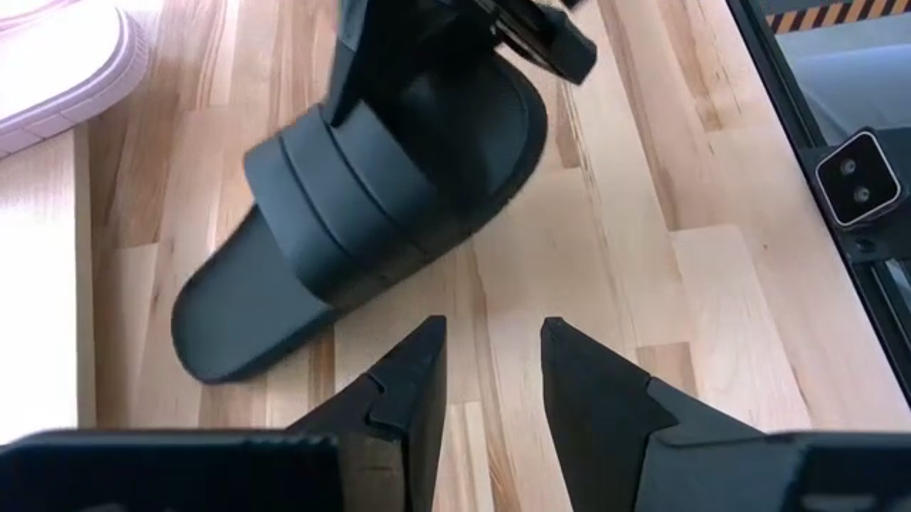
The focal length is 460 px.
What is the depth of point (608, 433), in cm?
6.9
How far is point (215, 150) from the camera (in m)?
0.362
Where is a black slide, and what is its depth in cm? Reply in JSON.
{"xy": [400, 164], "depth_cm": 19.2}
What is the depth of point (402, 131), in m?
0.209
